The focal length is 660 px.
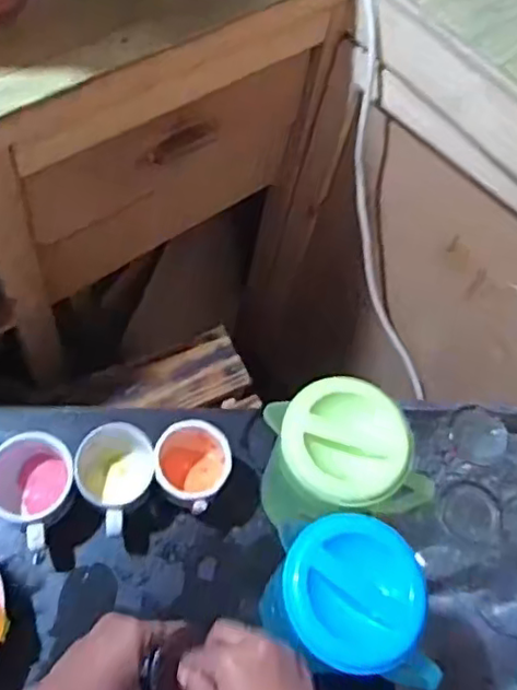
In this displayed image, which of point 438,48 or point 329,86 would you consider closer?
point 438,48

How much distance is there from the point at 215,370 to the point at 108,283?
0.236 m

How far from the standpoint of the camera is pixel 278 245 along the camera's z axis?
119.3 cm

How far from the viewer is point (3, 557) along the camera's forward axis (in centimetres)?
68.9

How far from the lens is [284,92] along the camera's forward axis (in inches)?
33.88

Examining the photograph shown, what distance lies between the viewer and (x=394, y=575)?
541 millimetres

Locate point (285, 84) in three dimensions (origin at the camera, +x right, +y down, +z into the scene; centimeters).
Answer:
(3.5, -34.5, 84.5)

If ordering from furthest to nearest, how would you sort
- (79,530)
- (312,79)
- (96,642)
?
1. (312,79)
2. (79,530)
3. (96,642)

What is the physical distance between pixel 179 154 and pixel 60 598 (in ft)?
1.728

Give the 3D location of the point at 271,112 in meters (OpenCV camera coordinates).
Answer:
(0.016, -0.320, 0.877)

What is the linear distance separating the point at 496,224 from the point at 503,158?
0.344 feet

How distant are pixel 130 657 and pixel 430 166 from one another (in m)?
0.653

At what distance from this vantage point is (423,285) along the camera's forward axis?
0.983 meters

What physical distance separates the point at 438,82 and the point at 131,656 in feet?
2.169

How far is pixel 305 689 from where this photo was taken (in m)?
0.502

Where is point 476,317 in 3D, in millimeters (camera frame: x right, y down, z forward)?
(298, -44, 946)

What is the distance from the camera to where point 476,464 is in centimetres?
69.6

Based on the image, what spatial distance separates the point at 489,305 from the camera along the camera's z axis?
919mm

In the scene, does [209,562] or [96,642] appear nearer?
[96,642]

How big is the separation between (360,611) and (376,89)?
0.595m

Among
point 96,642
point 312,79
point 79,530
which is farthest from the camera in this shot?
point 312,79

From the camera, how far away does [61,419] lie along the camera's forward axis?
76.9 centimetres

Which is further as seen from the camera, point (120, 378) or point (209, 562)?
point (120, 378)
